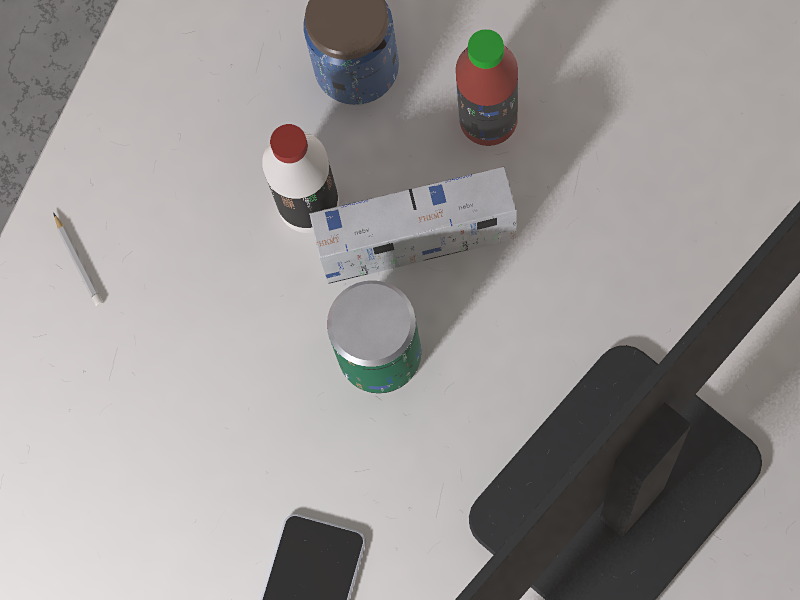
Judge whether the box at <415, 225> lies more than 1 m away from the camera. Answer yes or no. yes
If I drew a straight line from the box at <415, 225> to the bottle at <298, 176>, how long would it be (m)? 0.11 m
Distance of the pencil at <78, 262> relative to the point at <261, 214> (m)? 0.17 m
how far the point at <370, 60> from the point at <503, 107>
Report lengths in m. 0.12 m
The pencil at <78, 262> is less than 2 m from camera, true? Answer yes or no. yes
